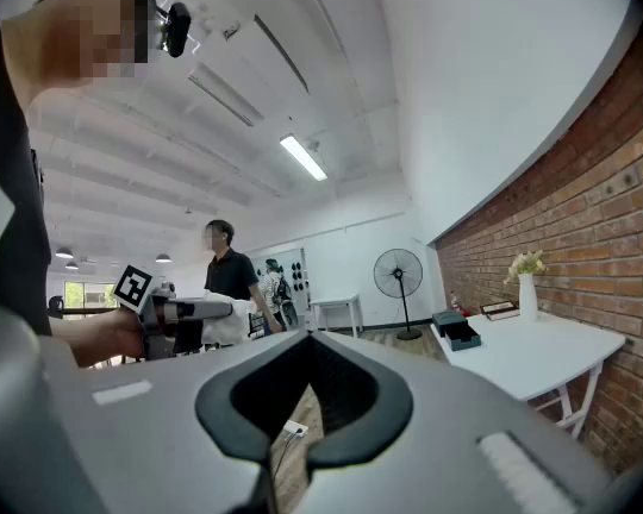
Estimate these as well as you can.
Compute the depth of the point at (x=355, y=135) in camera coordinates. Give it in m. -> Approximately 2.47 meters.
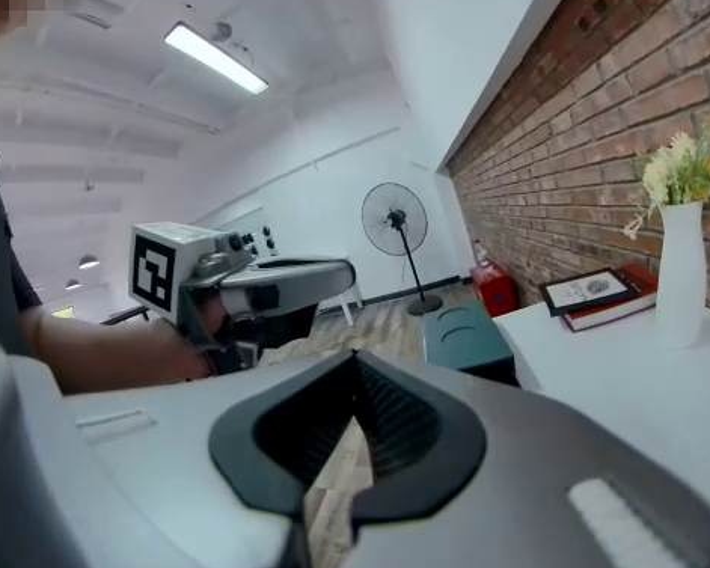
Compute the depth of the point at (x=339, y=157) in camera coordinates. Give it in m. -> Approximately 2.72 meters.
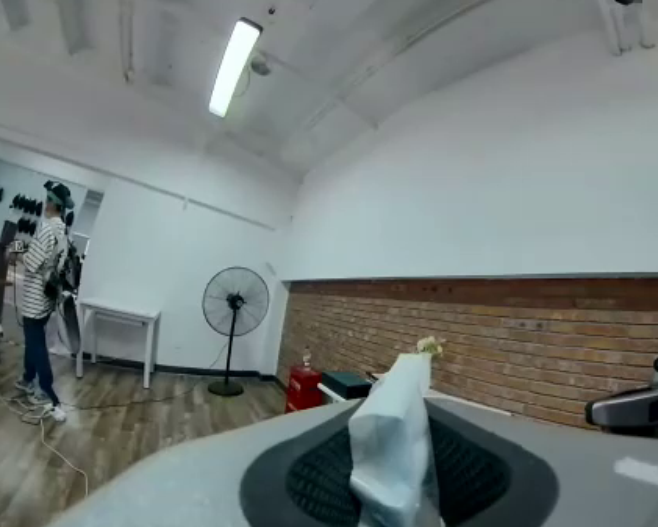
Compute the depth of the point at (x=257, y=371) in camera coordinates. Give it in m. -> Approximately 3.27 meters.
